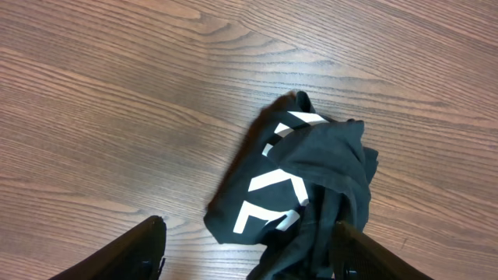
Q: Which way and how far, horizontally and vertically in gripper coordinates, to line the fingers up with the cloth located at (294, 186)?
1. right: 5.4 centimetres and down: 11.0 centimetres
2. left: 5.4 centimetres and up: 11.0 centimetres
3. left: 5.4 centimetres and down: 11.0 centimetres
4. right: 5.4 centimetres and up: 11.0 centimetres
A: 1
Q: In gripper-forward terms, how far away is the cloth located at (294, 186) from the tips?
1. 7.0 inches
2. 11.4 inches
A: 1
